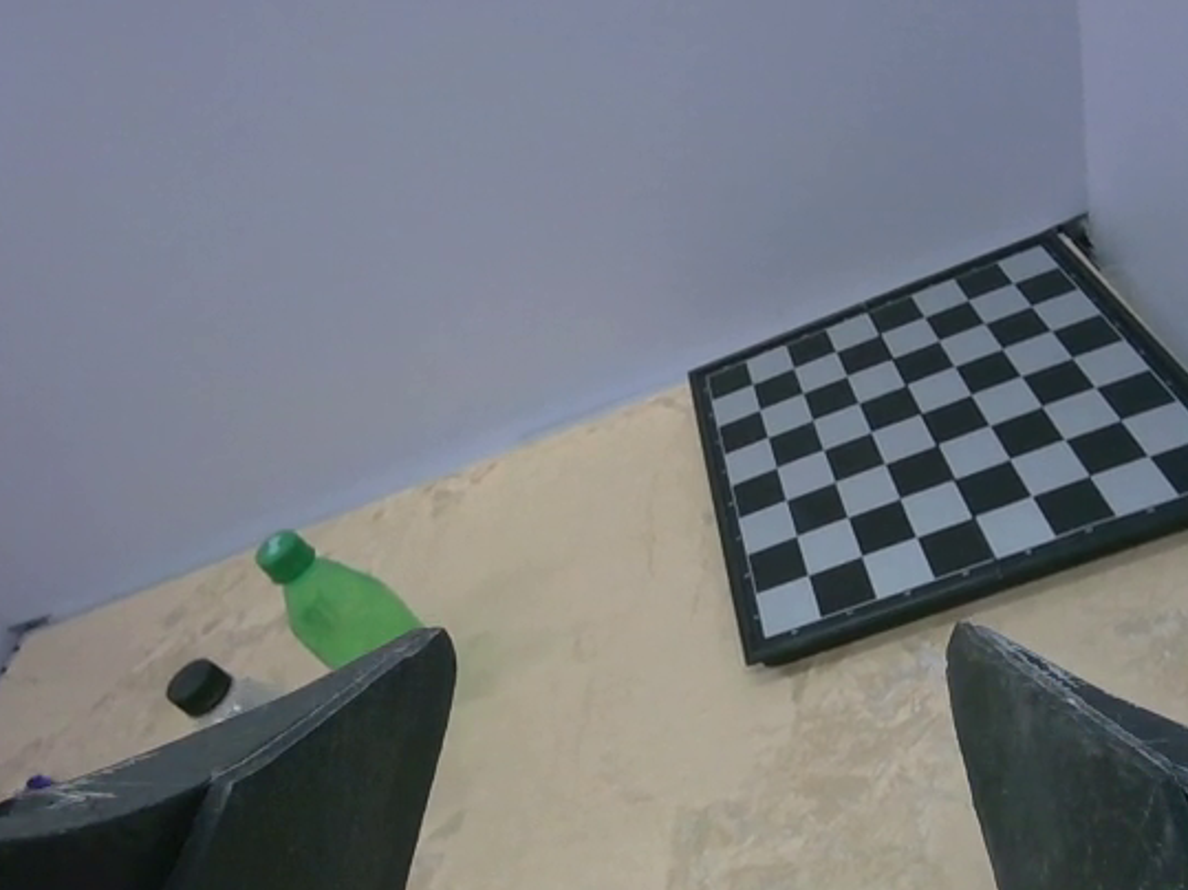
The black cap at [197, 688] sits 19.1 inches from the camera.
Seen from the camera, the green bottle lies at a depth of 22.0 inches.
The span of the black cap at [197, 688] from edge to edge is 1.1 inches.
In camera coordinates, the green cap at [285, 551] has a depth of 20.9 inches.
